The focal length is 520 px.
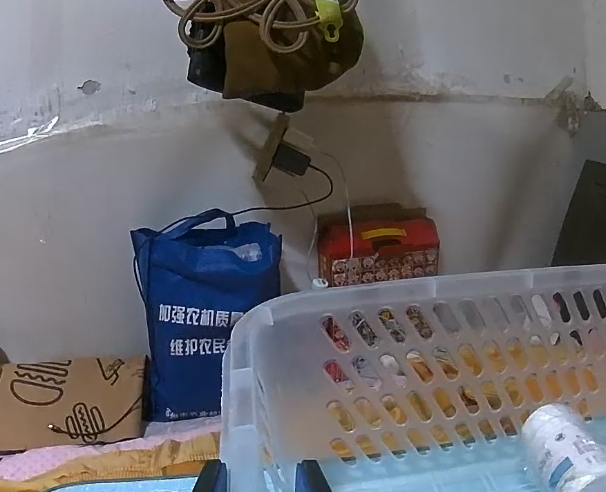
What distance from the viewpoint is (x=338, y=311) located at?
26.8 centimetres

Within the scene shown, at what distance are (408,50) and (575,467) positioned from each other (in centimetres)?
94.1

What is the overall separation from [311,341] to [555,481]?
15.5 cm

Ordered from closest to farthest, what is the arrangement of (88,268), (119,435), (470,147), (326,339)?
1. (326,339)
2. (119,435)
3. (88,268)
4. (470,147)

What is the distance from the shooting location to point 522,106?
112.3cm

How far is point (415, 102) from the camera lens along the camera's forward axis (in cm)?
103.8

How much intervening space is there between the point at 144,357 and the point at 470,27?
981mm

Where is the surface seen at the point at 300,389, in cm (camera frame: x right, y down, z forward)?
(-0.1, 7.6, 26.7)

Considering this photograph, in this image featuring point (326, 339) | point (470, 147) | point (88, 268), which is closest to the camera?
point (326, 339)

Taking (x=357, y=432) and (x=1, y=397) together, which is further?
(x=1, y=397)

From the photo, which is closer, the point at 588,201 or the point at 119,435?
the point at 119,435

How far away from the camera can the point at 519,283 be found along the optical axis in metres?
0.280

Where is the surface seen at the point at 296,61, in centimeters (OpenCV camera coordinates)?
(-0.5, -27.1, 71.7)

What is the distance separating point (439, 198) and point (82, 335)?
2.602 feet

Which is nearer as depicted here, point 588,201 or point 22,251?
point 22,251

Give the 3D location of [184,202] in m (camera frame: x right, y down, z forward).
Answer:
(-0.213, -0.084, 0.930)

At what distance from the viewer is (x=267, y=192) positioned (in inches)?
38.56

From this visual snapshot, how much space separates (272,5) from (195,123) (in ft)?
0.981

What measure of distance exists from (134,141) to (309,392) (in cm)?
72.8

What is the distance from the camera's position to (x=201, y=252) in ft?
2.802

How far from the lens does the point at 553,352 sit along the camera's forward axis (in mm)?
286

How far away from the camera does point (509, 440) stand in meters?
0.289

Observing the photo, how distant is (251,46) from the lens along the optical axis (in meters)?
0.694
